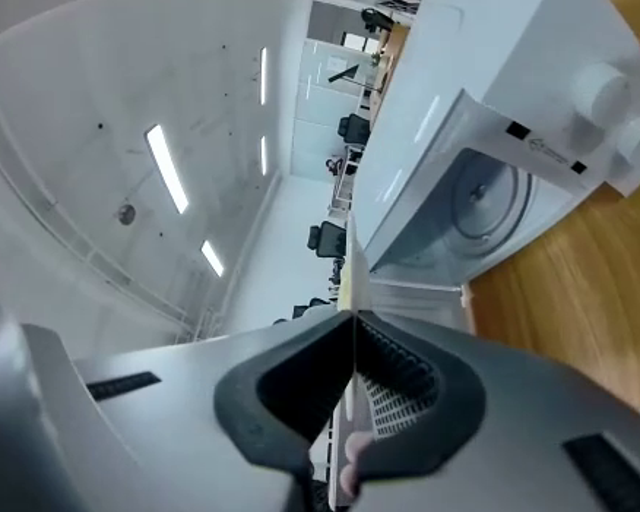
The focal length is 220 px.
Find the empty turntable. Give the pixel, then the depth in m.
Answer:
(484,196), 0.314 m

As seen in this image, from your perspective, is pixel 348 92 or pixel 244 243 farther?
pixel 244 243

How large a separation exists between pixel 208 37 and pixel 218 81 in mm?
838

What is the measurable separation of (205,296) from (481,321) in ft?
17.43

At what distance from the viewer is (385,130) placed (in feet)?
0.92

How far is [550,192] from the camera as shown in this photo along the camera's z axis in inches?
7.07

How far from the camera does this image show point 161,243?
3447 millimetres

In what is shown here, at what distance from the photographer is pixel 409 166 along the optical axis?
178mm

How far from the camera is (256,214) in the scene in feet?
18.25

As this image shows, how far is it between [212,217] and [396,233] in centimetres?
527.3

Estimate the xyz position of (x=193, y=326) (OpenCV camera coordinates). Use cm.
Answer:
(-268.3, 156.6, 456.2)

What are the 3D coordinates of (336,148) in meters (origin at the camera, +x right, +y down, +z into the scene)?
(0.372, -2.716, 5.142)

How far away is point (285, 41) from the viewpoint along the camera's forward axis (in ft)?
11.39

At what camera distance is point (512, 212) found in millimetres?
247

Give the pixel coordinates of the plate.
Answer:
(355, 274)

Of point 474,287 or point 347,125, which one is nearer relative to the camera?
point 474,287

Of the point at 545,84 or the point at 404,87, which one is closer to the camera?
the point at 545,84

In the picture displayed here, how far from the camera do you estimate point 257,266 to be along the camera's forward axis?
5413 mm

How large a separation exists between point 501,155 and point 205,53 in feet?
14.09
